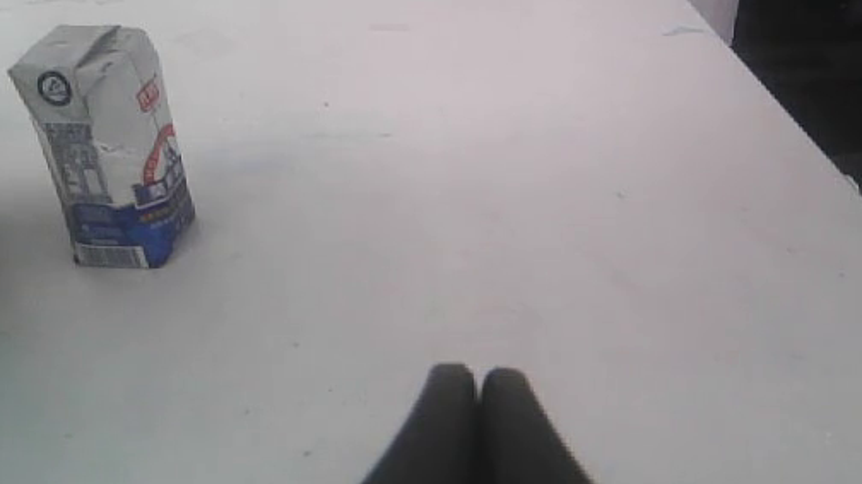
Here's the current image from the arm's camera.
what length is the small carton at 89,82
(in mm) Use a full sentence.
Based on the photo, the length of the small carton at 89,82 is estimated at 113 mm.
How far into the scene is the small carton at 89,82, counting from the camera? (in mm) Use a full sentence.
The depth of the small carton at 89,82 is 344 mm.
